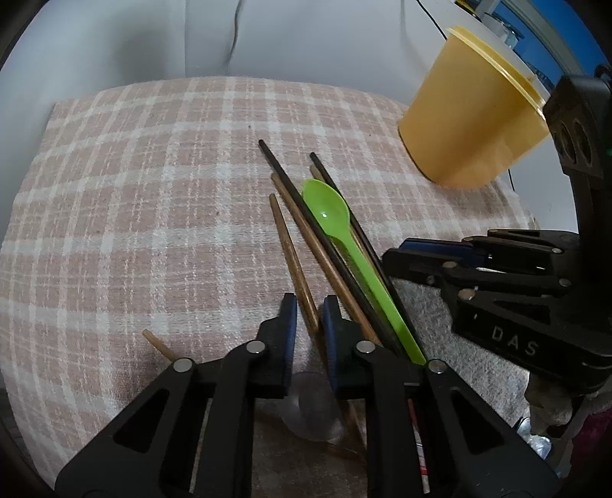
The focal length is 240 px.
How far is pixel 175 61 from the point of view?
303 millimetres

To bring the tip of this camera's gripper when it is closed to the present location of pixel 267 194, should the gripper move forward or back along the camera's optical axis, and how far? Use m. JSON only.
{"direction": "forward", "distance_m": 0.019}

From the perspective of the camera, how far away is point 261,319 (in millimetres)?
118

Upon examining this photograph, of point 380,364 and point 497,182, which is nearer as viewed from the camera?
point 380,364

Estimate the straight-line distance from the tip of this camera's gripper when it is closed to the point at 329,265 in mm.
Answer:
26

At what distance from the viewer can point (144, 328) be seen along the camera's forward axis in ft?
0.319

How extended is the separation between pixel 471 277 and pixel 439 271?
21 millimetres

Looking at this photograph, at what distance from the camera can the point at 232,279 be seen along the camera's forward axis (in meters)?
0.123

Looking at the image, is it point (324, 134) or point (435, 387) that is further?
point (324, 134)

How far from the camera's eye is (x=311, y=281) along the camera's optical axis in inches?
5.27

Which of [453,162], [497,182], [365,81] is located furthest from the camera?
[365,81]

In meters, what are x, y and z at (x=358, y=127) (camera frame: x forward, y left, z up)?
(0.206, -0.049, 0.110)

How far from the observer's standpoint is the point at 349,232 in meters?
0.143

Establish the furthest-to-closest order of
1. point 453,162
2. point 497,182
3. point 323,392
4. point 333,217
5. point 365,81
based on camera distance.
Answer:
point 365,81 → point 497,182 → point 453,162 → point 333,217 → point 323,392

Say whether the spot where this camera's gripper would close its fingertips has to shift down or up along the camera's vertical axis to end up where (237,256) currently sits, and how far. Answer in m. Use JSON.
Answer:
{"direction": "up", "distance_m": 0.027}

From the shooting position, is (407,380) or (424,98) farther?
(424,98)

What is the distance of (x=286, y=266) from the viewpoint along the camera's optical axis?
0.134 metres

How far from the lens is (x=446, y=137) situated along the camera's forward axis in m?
0.165

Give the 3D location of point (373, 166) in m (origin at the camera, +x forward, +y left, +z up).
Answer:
(0.188, -0.056, 0.063)

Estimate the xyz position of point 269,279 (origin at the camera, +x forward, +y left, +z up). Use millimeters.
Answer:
(128, 21, -21)

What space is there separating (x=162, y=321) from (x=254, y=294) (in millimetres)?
54

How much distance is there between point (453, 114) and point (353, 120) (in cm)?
9.9

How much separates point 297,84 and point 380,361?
10.08 inches

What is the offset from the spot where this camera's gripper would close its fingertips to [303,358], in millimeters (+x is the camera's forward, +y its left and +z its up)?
(-16, 1, -27)

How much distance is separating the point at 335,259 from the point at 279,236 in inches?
1.40

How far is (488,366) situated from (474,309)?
0.152m

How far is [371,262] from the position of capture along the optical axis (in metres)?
0.145
